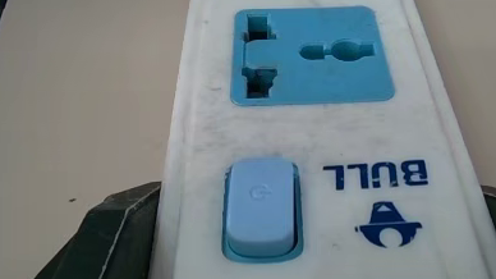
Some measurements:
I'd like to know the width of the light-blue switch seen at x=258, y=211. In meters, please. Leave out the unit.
0.012

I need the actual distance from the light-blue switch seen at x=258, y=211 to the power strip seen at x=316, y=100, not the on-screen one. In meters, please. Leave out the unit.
0.029

